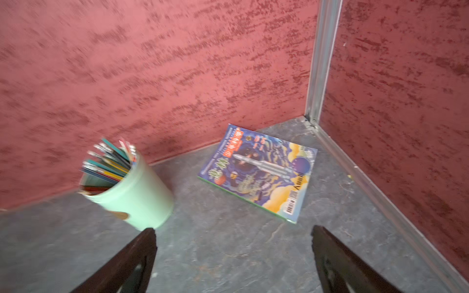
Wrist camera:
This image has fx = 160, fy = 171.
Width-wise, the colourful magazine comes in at 0.252 m.
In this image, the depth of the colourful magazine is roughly 0.414 m.
